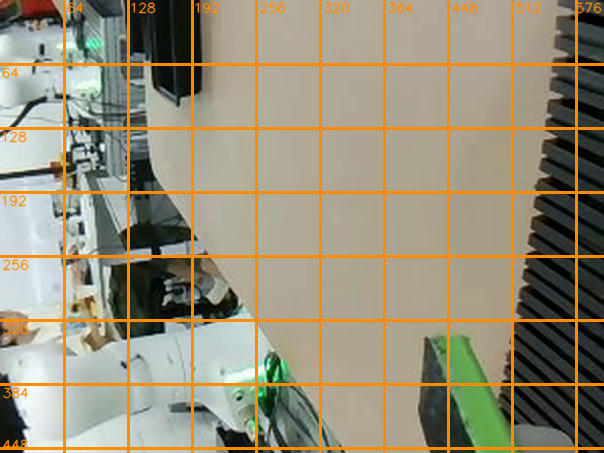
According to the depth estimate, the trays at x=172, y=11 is 74.6 cm from the camera.
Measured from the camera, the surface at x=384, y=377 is 47.7 cm away.
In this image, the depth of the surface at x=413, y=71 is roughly 39.0 cm.
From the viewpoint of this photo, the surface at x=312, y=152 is 53.9 cm away.
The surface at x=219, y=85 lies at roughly 73.5 cm from the camera.
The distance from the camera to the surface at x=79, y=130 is 290.7 cm.
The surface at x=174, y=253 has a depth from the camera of 286.4 cm.
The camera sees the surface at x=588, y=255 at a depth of 26.0 cm.
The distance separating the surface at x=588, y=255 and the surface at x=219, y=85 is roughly 53.5 cm.
